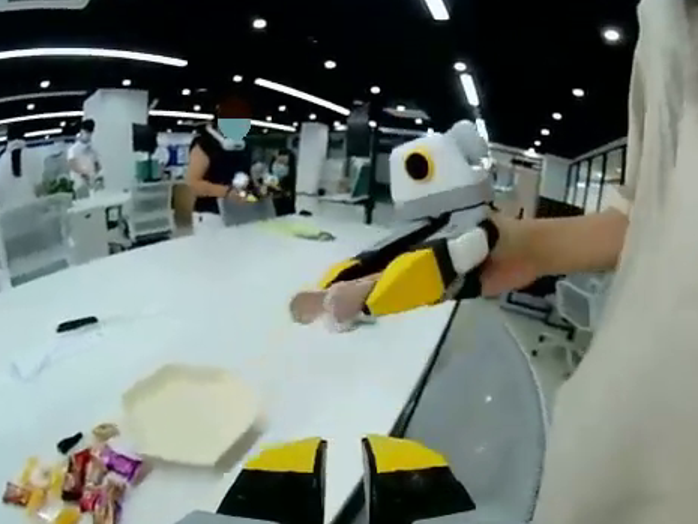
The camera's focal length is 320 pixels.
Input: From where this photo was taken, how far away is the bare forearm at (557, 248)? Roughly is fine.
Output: About 0.26 metres
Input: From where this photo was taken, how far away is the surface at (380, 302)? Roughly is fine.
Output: About 0.15 metres
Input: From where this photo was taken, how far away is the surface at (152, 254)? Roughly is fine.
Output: About 1.07 metres
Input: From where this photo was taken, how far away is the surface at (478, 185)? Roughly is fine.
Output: About 0.22 metres
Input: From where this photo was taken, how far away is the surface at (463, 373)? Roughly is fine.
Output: About 0.39 metres
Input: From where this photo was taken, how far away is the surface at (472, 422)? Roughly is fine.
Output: About 0.30 metres
